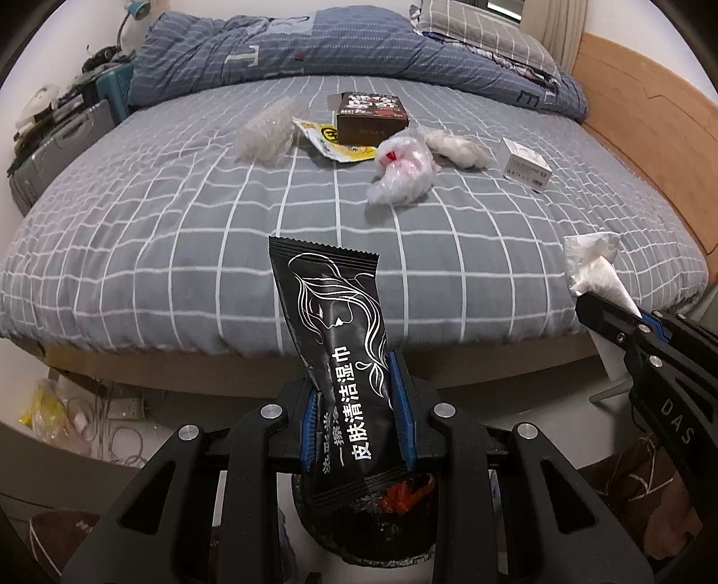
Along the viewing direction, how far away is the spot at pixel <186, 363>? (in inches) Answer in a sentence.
Along the camera's viewing axis, the spot at pixel <186, 363> is 10.8 inches out.
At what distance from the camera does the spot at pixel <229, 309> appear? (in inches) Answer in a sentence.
The spot at pixel <229, 309> has a depth from the camera of 7.6 inches.
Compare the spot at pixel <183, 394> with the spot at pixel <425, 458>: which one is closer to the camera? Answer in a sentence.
Looking at the spot at pixel <183, 394> and the spot at pixel <425, 458>, what sits nearer the lens is the spot at pixel <425, 458>.
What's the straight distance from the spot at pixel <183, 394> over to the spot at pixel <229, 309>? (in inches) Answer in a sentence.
The actual distance between the spot at pixel <183, 394> and the spot at pixel <229, 309> is close to 23.9 inches.
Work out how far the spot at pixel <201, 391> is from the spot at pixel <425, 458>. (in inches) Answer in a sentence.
The distance of the spot at pixel <201, 391> from the spot at pixel <425, 458> is about 16.7 inches.
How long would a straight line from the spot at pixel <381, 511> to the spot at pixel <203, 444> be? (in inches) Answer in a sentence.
The distance of the spot at pixel <381, 511> from the spot at pixel <203, 444> is about 22.3 inches.
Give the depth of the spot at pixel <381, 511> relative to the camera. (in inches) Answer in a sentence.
The range from the camera to the spot at pixel <381, 511> is 17.5 inches.
